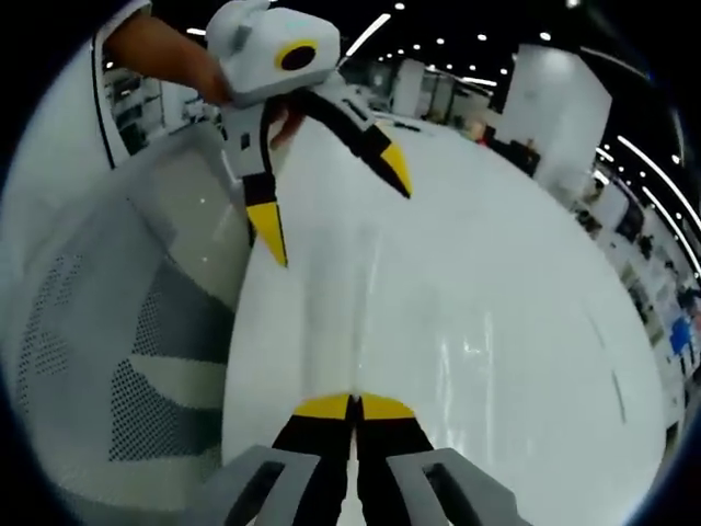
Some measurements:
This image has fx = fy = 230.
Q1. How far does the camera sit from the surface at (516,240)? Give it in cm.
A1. 37.2 centimeters

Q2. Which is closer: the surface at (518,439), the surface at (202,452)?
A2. the surface at (202,452)

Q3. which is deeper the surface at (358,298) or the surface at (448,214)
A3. the surface at (448,214)

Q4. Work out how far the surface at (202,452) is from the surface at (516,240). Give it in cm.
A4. 55.9 centimeters

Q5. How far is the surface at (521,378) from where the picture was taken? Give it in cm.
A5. 18.6 centimeters

